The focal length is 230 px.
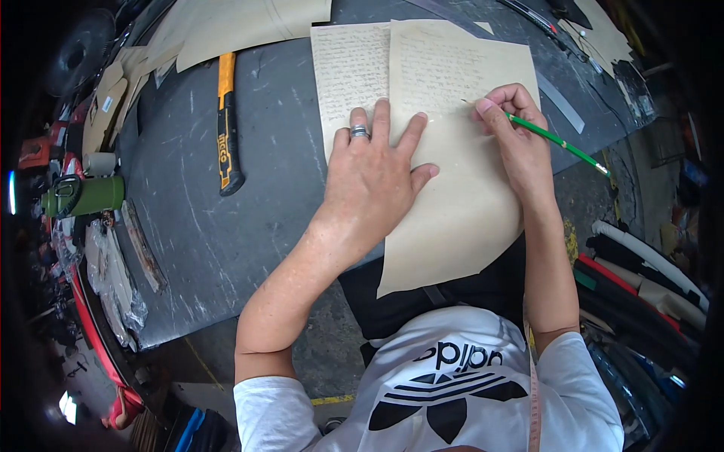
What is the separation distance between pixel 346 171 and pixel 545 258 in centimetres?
26.4

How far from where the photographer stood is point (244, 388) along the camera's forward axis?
0.218 metres

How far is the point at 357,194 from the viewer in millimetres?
201

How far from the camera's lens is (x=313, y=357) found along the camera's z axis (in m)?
1.341

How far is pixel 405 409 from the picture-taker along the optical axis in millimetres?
215

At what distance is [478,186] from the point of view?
0.256m

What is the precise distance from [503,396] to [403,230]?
24.0cm

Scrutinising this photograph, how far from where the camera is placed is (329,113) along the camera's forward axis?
268 mm

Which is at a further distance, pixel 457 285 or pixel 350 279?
pixel 350 279

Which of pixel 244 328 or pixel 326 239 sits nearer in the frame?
pixel 326 239

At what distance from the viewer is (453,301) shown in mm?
421

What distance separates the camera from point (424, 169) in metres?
0.250

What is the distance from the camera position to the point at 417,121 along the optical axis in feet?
0.788

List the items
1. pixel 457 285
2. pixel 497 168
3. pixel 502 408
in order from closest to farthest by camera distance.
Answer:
1. pixel 502 408
2. pixel 497 168
3. pixel 457 285

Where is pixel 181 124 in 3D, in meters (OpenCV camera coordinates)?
(-0.352, -0.218, 0.308)

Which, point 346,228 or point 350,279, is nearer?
point 346,228

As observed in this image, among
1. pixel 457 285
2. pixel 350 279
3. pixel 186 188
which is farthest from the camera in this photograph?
pixel 350 279

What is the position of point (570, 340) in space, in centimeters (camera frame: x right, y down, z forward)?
(28.5, 14.2, 19.4)

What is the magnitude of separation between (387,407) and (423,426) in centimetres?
5.1

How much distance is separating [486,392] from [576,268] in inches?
57.89

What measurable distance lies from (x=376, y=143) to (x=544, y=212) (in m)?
0.201

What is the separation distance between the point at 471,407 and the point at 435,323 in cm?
17.4

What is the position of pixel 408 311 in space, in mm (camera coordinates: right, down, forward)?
(94, 156, 457)
